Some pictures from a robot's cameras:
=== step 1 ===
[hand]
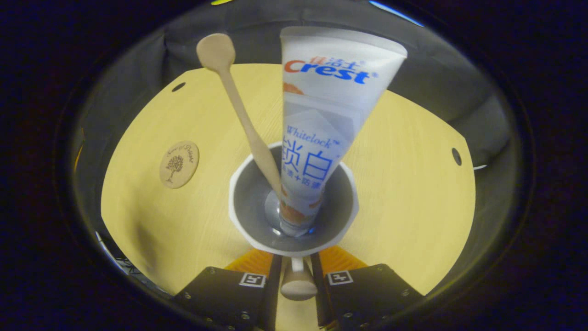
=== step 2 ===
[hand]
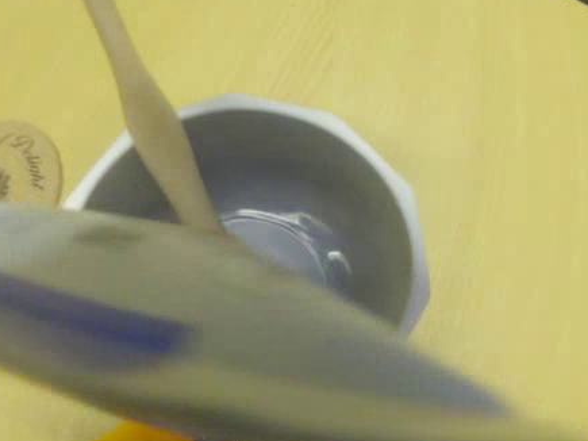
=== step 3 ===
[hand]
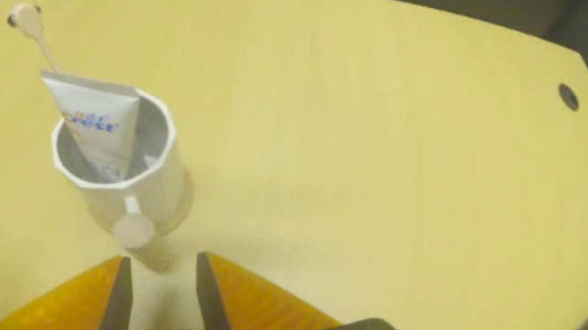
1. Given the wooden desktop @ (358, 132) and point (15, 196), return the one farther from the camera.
The wooden desktop @ (358, 132)
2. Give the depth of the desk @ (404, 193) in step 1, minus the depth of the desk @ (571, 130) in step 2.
-3 in
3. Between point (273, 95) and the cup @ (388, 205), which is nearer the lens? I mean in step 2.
The cup @ (388, 205)
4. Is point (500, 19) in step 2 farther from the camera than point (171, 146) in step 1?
Yes
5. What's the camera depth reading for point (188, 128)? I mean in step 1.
Approx. 9 in
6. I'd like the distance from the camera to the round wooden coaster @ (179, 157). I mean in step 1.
Approx. 8 in
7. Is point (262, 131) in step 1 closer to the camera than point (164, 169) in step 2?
No
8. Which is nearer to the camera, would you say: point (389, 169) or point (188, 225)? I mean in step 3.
Point (188, 225)
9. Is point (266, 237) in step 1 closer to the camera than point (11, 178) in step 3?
Yes
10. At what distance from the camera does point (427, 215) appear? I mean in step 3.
Approx. 14 in
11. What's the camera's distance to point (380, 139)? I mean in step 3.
Approx. 15 in
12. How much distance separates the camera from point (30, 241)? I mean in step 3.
Approx. 10 in
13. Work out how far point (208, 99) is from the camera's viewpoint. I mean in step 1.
Approx. 10 in
